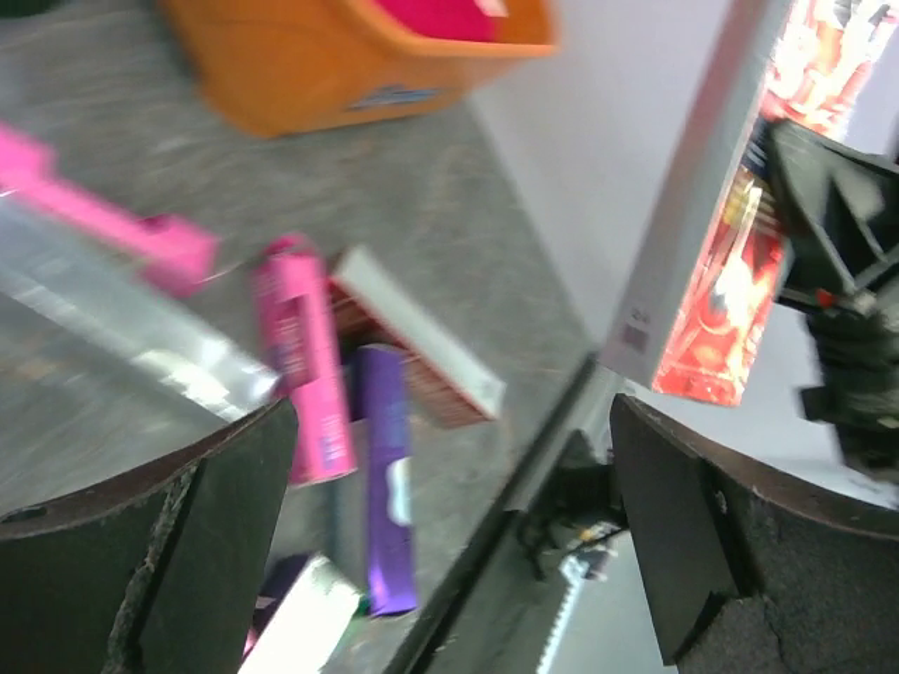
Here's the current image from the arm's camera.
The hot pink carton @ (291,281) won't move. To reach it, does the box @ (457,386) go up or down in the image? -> up
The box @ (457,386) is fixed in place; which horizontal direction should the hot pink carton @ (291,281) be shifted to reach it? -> right
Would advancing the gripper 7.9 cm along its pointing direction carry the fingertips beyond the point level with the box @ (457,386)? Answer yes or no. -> no
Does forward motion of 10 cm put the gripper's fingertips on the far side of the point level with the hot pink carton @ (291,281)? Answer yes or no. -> no
